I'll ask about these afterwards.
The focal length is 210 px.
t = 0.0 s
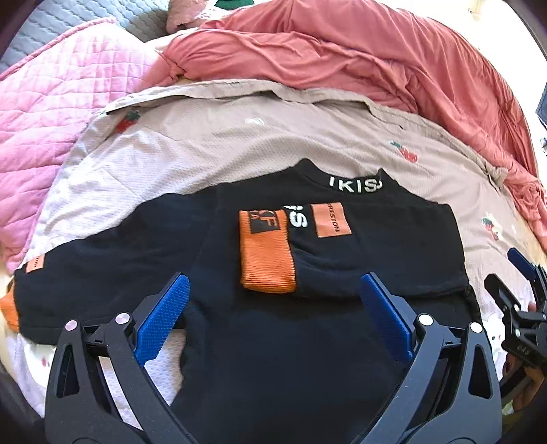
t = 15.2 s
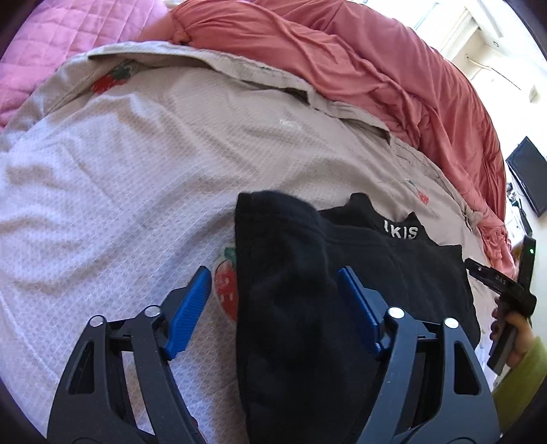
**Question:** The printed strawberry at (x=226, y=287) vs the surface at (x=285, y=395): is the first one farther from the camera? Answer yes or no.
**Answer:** Yes.

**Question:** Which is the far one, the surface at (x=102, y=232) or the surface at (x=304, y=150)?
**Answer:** surface at (x=304, y=150)

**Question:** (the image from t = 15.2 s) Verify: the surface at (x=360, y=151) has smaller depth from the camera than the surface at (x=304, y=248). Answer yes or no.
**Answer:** No.

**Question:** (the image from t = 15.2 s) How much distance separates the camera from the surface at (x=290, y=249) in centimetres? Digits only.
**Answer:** 12.2

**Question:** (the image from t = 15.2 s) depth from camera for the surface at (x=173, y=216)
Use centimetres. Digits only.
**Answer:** 13.4

